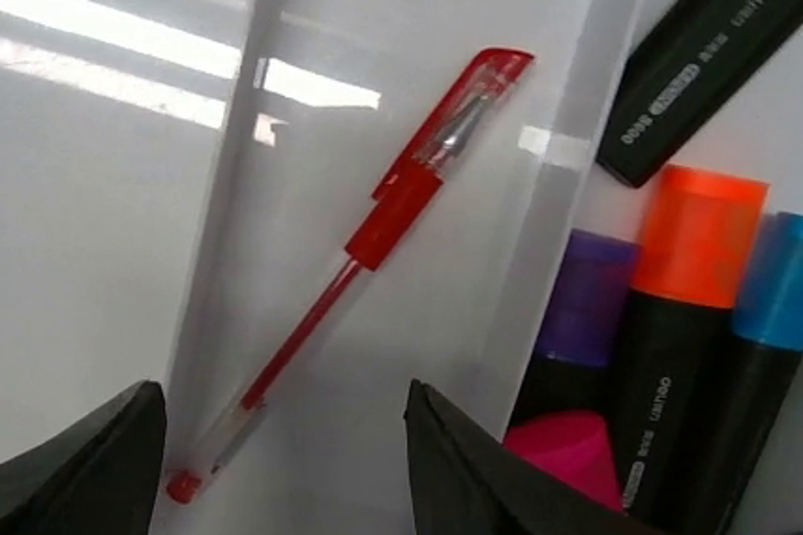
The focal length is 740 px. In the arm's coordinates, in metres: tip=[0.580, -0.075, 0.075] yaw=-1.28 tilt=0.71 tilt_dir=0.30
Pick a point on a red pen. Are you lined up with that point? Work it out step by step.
Red pen: pixel (438, 145)
Spot straight below the gripper: (294, 344)
Gap right in the picture ≈ 0.036 m
Gap up in the picture ≈ 0.053 m
Picture right, in the arm's axes = (cos(yaw), sin(yaw)) = (cos(-1.28), sin(-1.28)) = (0.287, -0.958)
Picture up, in the arm's axes = (-sin(yaw), cos(yaw)) = (0.958, 0.287)
Move = gap right × picture right + gap up × picture up = 0.036 × (0.287, -0.958) + 0.053 × (0.958, 0.287) = (0.061, -0.019) m
Goal = tip + move = (0.580, -0.075) + (0.061, -0.019) = (0.641, -0.094) m
Length of the move = √(0.061² + (-0.019)²) = 0.064 m
Lined up (within 0.02 m)? 0.064 ≥ 0.02, so no
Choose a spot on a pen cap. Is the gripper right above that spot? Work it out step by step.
Pen cap: pixel (796, 254)
Spot straight below the gripper: (294, 344)
Gap right in the picture ≈ 0.124 m
Gap up in the picture ≈ 0.029 m
Picture right, in the arm's axes = (cos(yaw), sin(yaw)) = (cos(-1.28), sin(-1.28)) = (0.287, -0.958)
Picture up, in the arm's axes = (-sin(yaw), cos(yaw)) = (0.958, 0.287)
Move = gap right × picture right + gap up × picture up = 0.124 × (0.287, -0.958) + 0.029 × (0.958, 0.287) = (0.063, -0.110) m
Goal = tip + move = (0.580, -0.075) + (0.063, -0.110) = (0.643, -0.185) m
Length of the move = √(0.063² + (-0.110)²) = 0.127 m
Lined up (within 0.02 m)? 0.127 ≥ 0.02, so no
